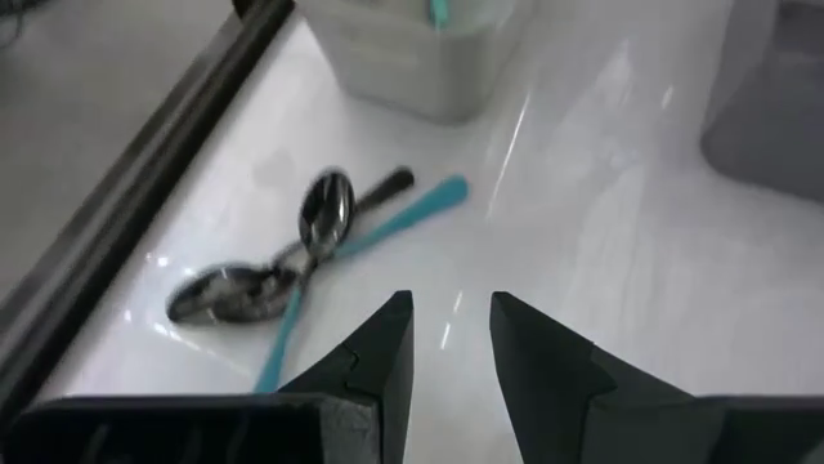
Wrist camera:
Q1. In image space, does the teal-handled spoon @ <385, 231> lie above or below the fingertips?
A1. Above.

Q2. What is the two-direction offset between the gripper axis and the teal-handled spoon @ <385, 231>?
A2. 30 mm left and 33 mm down.

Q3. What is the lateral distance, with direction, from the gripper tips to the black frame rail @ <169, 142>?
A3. 193 mm left.

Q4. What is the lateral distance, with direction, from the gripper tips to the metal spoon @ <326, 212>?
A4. 66 mm left.

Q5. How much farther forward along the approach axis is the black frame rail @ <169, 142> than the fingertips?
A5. Approximately 214 mm.

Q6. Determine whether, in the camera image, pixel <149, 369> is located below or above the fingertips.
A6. Below.

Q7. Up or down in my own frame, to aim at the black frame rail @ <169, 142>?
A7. Up.

